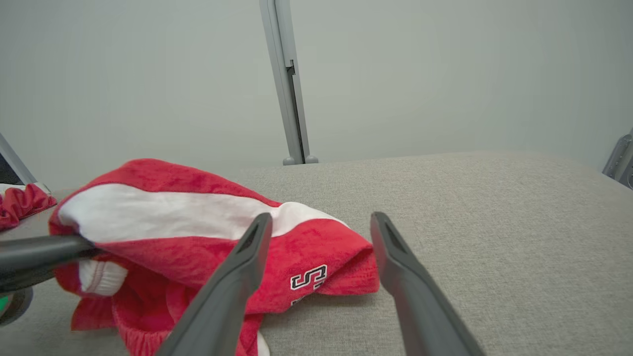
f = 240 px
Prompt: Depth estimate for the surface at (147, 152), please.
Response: 0.765 meters or so.

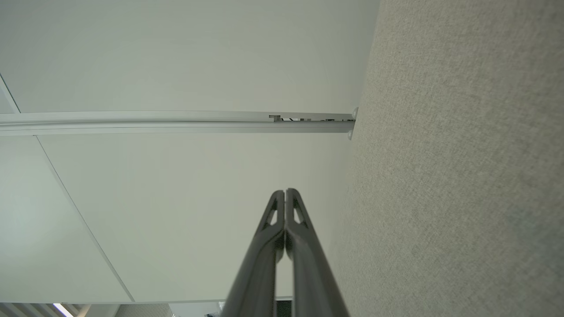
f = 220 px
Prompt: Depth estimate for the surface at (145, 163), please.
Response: 0.624 meters or so.

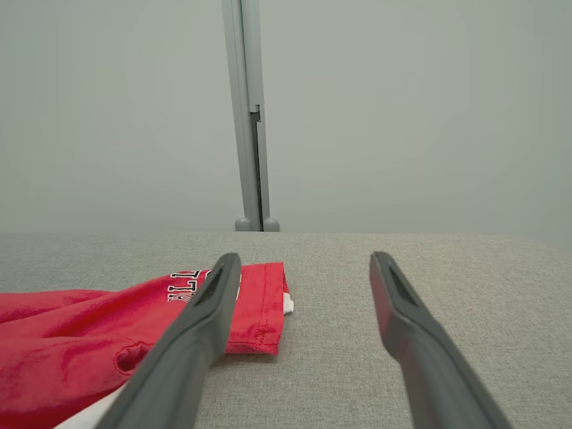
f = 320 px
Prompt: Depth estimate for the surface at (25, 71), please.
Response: 0.701 meters or so.

